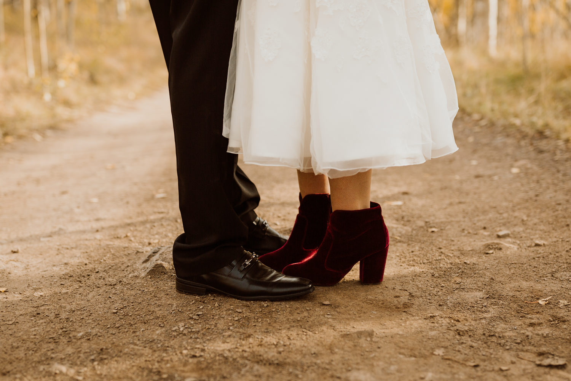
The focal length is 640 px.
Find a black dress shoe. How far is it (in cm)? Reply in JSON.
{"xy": [246, 281], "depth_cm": 133.8}
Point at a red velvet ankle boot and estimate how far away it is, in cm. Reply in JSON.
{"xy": [348, 249], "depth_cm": 135.6}
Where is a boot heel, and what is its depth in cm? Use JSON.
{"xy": [373, 268], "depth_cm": 140.0}
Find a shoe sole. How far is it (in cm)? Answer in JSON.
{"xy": [206, 289], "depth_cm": 136.7}
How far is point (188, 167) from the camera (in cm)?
131.3
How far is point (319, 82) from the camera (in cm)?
124.0
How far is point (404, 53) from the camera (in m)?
1.269
